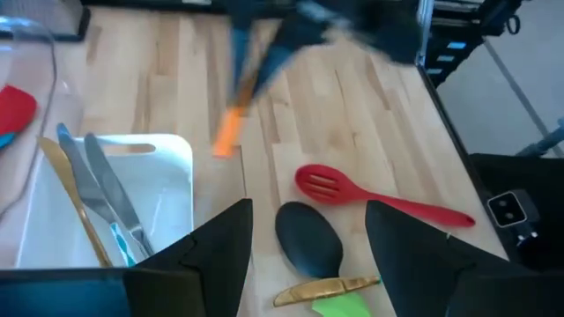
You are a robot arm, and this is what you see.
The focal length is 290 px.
the black spoon at column 307, row 238 fingertip range	9.6 inches
